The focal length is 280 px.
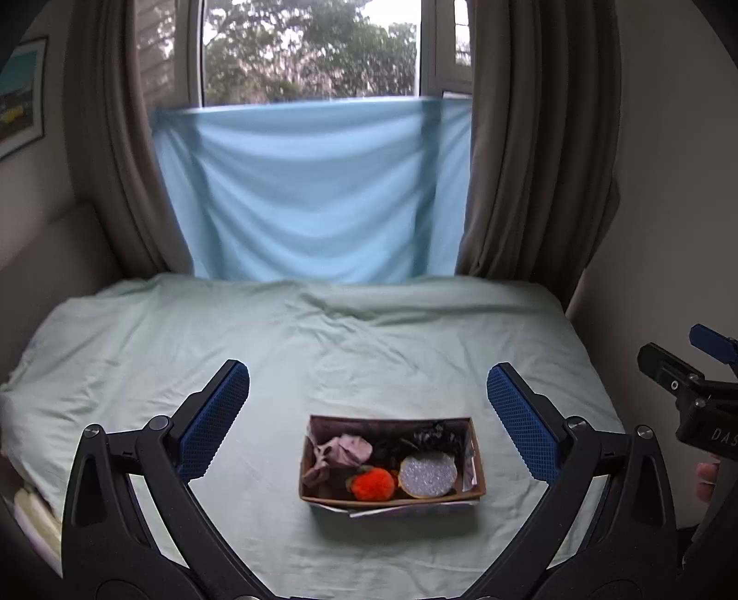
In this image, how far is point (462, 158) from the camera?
36.93 inches

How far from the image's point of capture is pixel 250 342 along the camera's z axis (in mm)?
765

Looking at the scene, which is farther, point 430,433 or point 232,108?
point 232,108

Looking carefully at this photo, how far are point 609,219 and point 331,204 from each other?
1.057 meters

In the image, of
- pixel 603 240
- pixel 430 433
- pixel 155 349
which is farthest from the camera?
pixel 603 240

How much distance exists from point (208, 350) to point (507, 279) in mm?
1021

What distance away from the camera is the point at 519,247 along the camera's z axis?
938mm

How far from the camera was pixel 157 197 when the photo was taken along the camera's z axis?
2.823 feet

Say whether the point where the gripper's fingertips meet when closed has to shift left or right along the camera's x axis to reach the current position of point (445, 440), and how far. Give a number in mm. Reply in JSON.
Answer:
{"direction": "right", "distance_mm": 148}

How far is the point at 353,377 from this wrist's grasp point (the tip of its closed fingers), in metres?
0.589

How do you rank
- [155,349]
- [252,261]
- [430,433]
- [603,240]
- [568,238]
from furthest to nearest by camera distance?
[252,261] > [568,238] > [603,240] > [155,349] > [430,433]

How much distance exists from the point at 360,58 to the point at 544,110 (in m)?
0.647

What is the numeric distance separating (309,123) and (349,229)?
0.445 m

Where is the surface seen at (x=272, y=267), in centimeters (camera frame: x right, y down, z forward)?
(-42.5, -7.6, 120.7)

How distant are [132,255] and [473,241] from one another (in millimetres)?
1389

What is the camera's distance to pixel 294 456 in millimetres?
508

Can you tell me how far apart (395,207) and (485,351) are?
0.621 m

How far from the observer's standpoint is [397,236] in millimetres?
1134

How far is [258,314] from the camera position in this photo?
2.824 feet

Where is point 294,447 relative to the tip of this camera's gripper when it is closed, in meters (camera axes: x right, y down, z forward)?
(-0.160, 0.317, 0.394)

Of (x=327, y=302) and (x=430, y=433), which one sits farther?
(x=327, y=302)

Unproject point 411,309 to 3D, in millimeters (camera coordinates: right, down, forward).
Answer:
(125, 74, 844)

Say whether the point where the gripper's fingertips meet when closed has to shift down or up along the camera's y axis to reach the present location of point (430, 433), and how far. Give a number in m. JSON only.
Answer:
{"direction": "down", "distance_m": 0.243}

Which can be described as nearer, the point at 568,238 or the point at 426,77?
the point at 426,77

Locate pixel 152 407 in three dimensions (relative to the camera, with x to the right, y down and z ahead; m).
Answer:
(-0.582, 0.332, 0.545)

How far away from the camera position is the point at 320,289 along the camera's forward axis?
0.917 meters

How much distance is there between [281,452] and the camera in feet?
1.679
